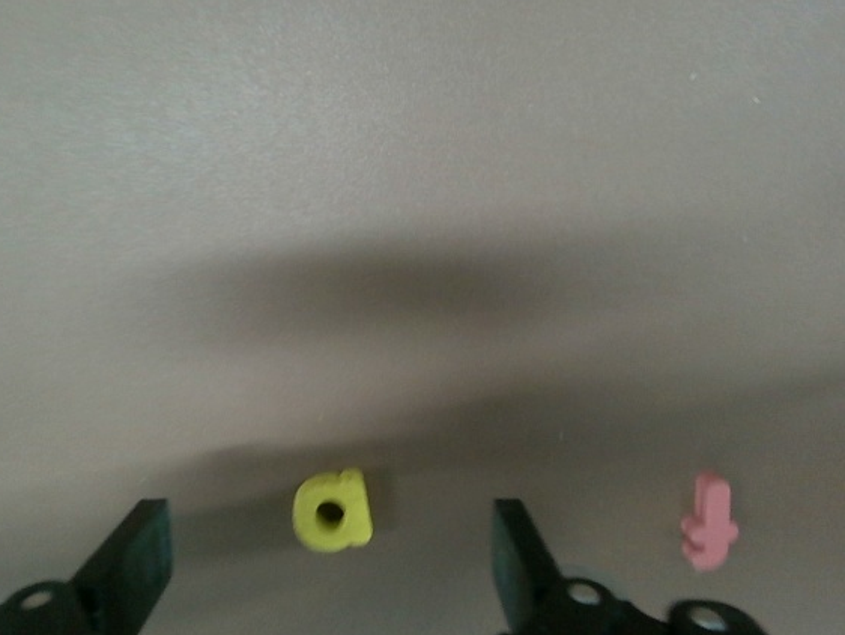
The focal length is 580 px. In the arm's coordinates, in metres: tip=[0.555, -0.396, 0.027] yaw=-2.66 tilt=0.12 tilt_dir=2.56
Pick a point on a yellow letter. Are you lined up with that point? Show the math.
Yellow letter: pixel (330, 507)
Where the gripper would land: (332, 458)
Gap right in the image ≈ -0.001 m
Gap up in the image ≈ -0.017 m
Image right, in the arm's axes = (cos(yaw), sin(yaw)) = (cos(-2.66), sin(-2.66)) = (-0.886, -0.463)
Image up, in the arm's axes = (-sin(yaw), cos(yaw)) = (0.463, -0.886)
Move = gap right * image right + gap up * image up = -0.001 * (-0.886, -0.463) + (-0.017) * (0.463, -0.886) = (-0.007, 0.016) m
New position = tip + move = (0.555, -0.396) + (-0.007, 0.016) = (0.548, -0.380) m
Length of the move = sqrt((-0.007)^2 + 0.016^2) = 0.017 m
Lined up (within 0.02 m)? 0.017 < 0.02, so yes
